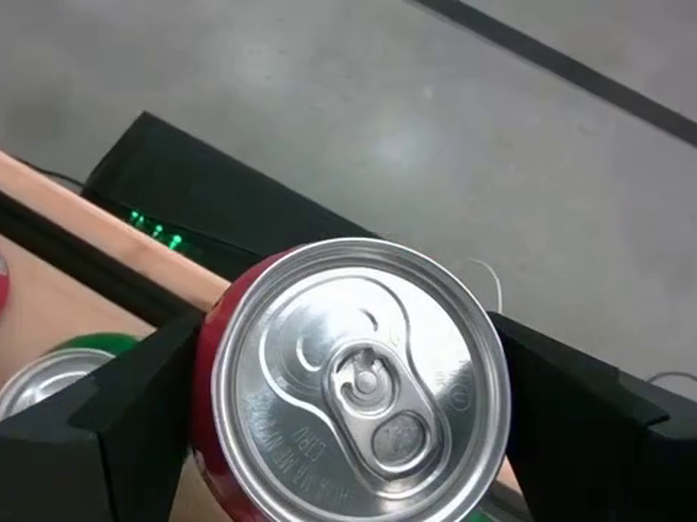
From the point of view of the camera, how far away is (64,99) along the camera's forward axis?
47.85 inches

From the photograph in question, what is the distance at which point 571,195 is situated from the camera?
4.253 ft

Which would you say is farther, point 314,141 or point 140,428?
point 314,141

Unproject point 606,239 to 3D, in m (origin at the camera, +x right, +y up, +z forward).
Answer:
(0.661, 0.054, 1.276)

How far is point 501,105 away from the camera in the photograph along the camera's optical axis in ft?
4.396

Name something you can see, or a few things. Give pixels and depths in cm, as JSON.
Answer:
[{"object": "red can", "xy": [350, 384], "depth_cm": 8.1}]

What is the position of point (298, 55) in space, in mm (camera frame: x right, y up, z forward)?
(-143, 578, 1316)

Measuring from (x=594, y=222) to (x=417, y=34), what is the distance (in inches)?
27.97

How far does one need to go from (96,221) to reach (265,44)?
116.7 centimetres

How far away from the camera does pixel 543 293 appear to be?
1.226 meters

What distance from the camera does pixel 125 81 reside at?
1246 mm

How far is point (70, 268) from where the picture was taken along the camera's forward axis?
27.9 cm

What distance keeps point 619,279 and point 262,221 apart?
99.0 centimetres

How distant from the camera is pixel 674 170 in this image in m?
1.343

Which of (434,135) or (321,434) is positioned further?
(434,135)

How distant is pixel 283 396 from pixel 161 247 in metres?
0.261

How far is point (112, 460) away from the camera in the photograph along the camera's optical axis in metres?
0.058

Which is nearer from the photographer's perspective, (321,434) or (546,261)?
(321,434)
